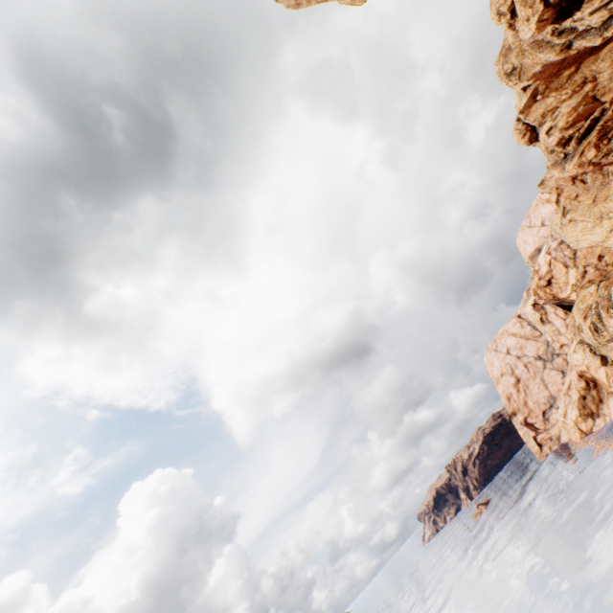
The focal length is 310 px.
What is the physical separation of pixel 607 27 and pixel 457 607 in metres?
72.9

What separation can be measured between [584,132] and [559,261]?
36704mm

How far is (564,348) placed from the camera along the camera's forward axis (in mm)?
69812

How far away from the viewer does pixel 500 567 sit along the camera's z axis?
45.7 metres

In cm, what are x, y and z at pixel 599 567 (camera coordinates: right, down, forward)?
(2509, 2238, 2628)

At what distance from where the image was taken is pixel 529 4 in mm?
21250

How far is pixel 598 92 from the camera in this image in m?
31.8

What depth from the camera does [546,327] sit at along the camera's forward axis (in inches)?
2872

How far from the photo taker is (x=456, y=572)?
65.0 m

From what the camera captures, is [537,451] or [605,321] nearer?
[605,321]

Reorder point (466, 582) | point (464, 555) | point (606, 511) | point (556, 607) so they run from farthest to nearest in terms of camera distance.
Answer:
point (464, 555), point (466, 582), point (606, 511), point (556, 607)

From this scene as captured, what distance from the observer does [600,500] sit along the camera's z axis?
3522 cm

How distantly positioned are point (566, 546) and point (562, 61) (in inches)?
1967

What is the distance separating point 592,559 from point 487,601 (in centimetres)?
2067

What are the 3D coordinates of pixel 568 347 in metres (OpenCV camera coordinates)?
(59.13, 9.19, 69.19)

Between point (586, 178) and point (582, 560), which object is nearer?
point (582, 560)

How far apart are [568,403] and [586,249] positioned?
3143cm

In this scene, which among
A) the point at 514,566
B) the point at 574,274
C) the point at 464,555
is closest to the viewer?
the point at 514,566

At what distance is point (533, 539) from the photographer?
43.2 m

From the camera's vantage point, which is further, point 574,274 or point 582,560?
point 574,274

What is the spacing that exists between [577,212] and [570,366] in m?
35.5

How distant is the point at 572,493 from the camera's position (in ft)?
143

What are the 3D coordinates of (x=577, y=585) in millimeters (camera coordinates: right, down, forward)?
(23753, 24510, 26906)
